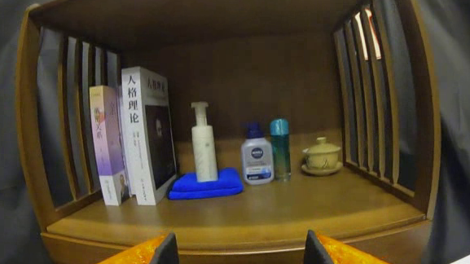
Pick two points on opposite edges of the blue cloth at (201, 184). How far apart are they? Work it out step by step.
True span ≈ 12.8 cm
Edges: (171, 189), (240, 180)
Span in pixels = sqrt((240 - 171)^2 + (189 - 180)^2) = 70 px
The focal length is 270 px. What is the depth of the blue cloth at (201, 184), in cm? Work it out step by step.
Distance = focal length * true span / span in pixels = 270 * 12.8 / 70 = 49.4 cm
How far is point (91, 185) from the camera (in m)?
0.435
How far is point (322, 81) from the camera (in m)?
0.604
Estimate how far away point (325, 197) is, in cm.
40.8
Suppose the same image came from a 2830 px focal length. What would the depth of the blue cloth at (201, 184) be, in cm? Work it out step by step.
Distance = focal length * true span / span in pixels = 2830 * 12.8 / 70 = 517.5 cm
